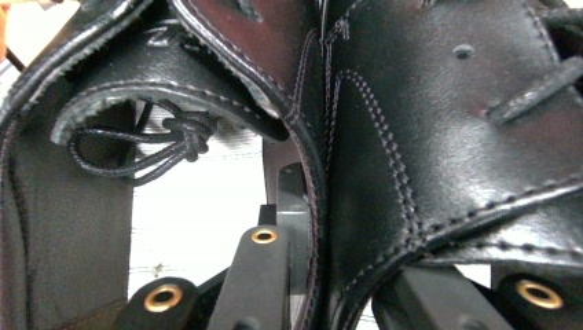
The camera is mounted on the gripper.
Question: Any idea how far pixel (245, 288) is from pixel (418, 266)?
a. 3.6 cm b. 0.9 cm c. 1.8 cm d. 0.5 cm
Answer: a

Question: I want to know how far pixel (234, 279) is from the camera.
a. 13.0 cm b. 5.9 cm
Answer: b

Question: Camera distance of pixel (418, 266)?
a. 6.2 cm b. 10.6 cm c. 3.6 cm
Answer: a

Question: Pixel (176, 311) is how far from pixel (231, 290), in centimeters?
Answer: 1.0 cm.

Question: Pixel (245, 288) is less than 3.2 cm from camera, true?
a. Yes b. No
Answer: b

